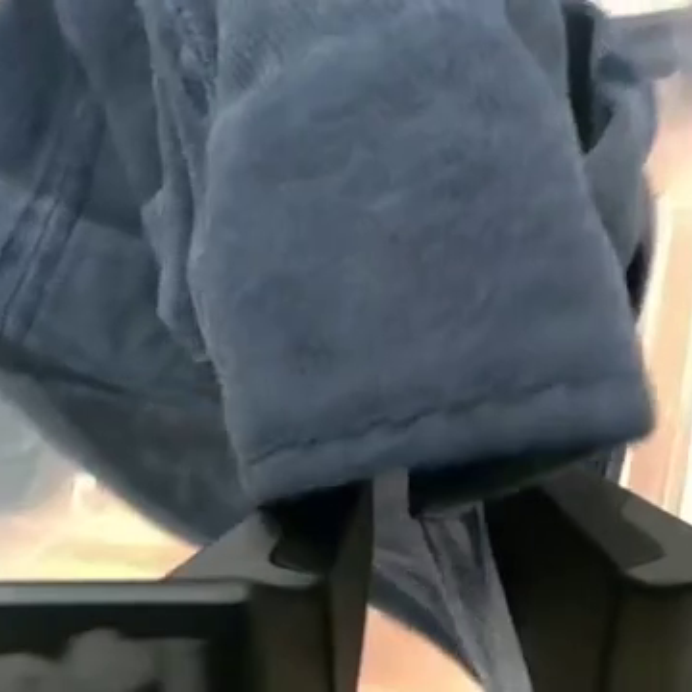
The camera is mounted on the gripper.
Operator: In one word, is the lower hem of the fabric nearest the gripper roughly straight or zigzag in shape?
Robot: Straight
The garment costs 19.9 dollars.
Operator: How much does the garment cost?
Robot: 19.9 dollars
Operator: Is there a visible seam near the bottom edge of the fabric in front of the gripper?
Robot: Yes, there is.
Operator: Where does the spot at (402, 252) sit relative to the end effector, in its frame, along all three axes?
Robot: 0.3 inches to the left / 1.5 inches up / 0.8 inches back.
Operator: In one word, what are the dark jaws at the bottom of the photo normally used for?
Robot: Gripping
